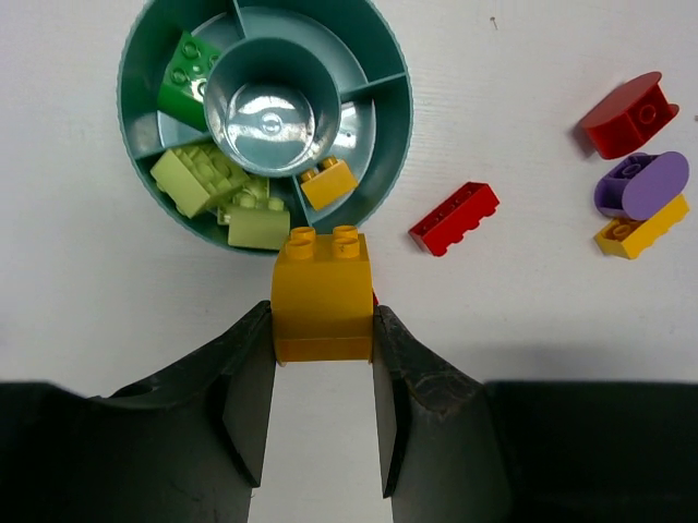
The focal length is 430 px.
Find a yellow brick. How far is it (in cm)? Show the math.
Location: (321, 282)
Edges: (272, 295), (371, 292)
Apparent span = sqrt((371 - 272)^2 + (295 - 292)^2) = 99 px
True span ≈ 3.4 cm
Distance from the camera = focal length * true span / apparent span = 430 * 3.4 / 99 = 14.8 cm
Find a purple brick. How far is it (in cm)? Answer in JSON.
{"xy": [646, 182], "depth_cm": 33.4}
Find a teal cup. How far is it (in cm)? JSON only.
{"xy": [273, 106], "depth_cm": 27.8}
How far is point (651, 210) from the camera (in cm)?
34.1
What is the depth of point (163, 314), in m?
0.326
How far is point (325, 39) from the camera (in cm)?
27.6
